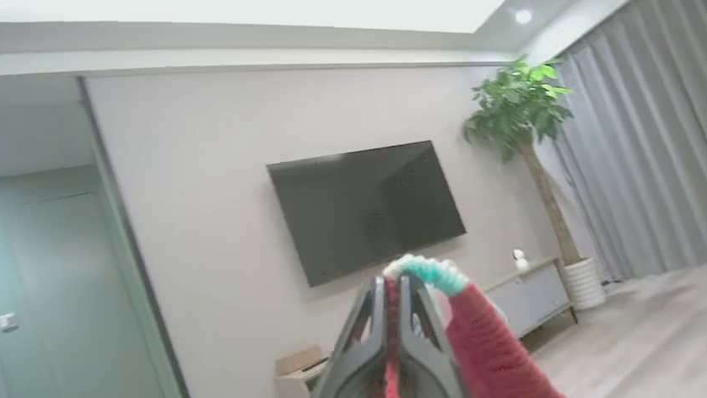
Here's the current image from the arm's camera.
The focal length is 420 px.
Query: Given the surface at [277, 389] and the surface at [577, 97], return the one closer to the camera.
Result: I'd say the surface at [277, 389].
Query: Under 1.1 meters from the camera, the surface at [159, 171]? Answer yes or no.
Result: no
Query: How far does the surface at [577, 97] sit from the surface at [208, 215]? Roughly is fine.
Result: It's about 3.1 meters.
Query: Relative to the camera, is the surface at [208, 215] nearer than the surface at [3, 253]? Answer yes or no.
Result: yes
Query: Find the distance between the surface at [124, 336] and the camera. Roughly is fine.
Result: The camera is 2.8 meters from the surface at [124, 336].
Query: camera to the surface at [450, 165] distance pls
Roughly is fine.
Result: Looks like 3.1 meters.
